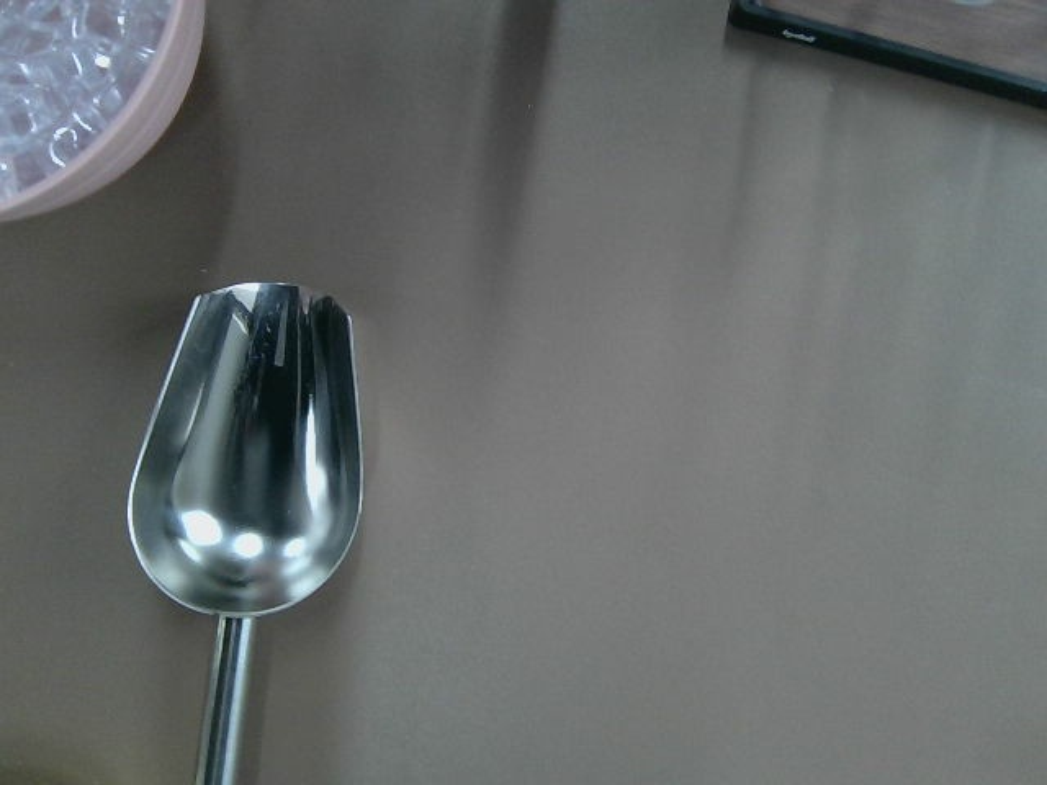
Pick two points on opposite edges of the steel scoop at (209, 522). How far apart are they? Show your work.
Actual size ~ 9.2 cm
Endpoints: (130, 496), (337, 565)
Size in the image = sqrt((337 - 130)**2 + (565 - 496)**2) = 218 px
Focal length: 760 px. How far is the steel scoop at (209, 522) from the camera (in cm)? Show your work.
Distance = focal length * actual size / size in the image = 760 * 9.2 / 218 = 32.1 cm
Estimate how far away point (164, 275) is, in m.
0.354
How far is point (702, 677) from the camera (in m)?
0.381
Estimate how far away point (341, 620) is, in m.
0.368
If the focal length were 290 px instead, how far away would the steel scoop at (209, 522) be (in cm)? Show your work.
Distance = focal length * actual size / size in the image = 290 * 9.2 / 218 = 12.2 cm
